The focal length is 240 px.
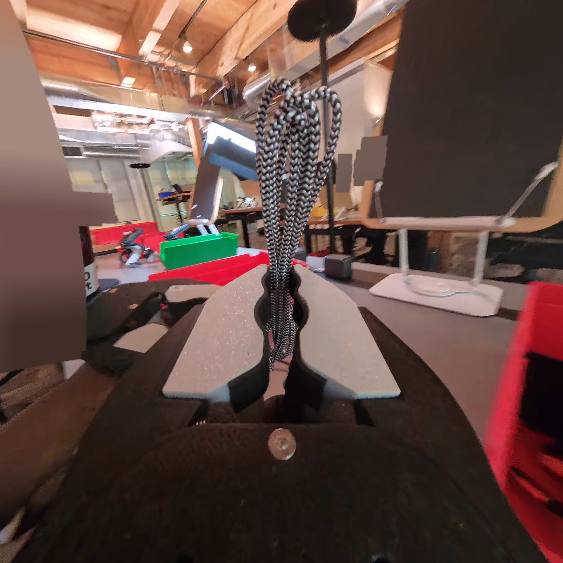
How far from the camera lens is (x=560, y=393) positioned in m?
0.20

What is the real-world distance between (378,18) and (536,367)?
12.728 ft

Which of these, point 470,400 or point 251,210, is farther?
point 251,210

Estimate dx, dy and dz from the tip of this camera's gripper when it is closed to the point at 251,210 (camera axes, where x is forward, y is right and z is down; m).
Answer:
(2.583, -0.350, -0.806)

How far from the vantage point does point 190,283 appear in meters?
0.23

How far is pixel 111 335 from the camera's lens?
0.573ft

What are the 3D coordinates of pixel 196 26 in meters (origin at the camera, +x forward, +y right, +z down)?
(3.468, -1.251, -3.748)

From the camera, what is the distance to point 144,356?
73 millimetres

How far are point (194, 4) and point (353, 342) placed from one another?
485.7cm

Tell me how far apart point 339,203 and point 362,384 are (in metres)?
2.23

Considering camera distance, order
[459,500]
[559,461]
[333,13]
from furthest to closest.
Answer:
[333,13]
[559,461]
[459,500]

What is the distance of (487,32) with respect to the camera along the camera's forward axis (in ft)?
1.29

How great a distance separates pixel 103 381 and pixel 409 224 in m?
0.54

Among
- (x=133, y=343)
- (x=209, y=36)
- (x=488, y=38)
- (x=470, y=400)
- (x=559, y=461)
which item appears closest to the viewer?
(x=133, y=343)

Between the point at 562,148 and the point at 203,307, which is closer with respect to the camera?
the point at 203,307

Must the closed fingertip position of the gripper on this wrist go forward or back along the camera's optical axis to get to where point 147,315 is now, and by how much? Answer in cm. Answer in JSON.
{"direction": "forward", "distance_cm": 6.3}

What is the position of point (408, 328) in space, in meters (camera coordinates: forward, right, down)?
(0.405, 0.217, 0.081)

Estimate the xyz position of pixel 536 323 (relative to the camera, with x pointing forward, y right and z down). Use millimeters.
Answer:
(296, 319, 52)

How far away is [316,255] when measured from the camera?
2.63m

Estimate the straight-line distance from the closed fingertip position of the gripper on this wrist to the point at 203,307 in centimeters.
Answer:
6.2

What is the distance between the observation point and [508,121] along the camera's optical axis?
0.38 metres

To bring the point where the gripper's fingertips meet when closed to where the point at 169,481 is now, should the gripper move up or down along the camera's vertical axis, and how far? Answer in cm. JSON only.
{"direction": "down", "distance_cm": 4.6}

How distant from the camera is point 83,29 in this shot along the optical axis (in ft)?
10.78

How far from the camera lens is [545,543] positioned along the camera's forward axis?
15.7 cm

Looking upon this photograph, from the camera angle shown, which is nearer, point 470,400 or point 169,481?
point 169,481

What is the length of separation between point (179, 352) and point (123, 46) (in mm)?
5566

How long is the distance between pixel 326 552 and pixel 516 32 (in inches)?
25.73
